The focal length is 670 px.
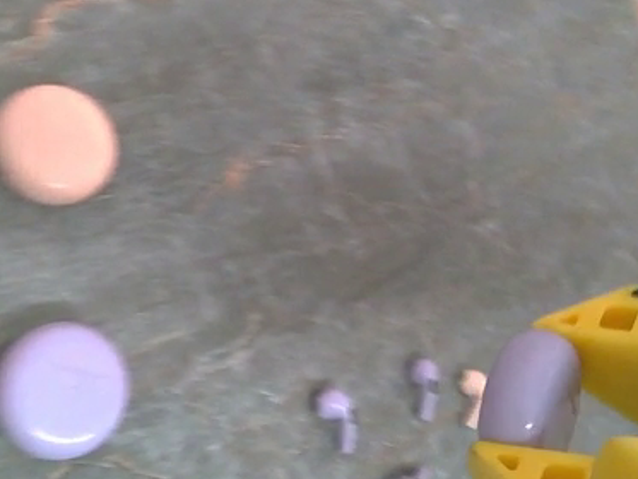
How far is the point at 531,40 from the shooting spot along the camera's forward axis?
1.879 feet

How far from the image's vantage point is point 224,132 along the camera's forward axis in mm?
337

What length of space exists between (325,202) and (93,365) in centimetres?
16.9

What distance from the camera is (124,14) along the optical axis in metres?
0.311

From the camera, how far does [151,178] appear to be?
302 mm

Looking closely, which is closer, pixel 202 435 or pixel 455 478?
pixel 202 435

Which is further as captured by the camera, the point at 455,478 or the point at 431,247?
the point at 431,247

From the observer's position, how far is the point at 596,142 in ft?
1.983

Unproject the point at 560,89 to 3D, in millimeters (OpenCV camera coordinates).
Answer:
(201, -126, 585)

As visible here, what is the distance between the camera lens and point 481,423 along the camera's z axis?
212 millimetres

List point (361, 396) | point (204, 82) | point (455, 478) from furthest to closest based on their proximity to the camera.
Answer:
1. point (455, 478)
2. point (361, 396)
3. point (204, 82)

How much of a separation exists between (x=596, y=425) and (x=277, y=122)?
318mm

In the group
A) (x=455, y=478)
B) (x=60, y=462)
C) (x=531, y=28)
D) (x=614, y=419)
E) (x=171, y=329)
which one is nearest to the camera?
(x=60, y=462)

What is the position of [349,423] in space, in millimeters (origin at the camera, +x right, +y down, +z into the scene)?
(15, 92, 342)

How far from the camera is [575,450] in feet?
1.548

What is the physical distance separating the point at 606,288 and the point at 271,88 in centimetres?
33.5

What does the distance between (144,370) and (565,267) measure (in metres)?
0.352

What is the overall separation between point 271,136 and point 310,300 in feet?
0.292

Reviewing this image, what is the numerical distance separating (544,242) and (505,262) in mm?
57

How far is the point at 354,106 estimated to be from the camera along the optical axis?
406 mm

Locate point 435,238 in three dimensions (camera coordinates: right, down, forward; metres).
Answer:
(0.071, -0.001, 0.428)

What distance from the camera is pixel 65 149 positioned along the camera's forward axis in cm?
25.6

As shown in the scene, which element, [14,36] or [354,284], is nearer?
[14,36]
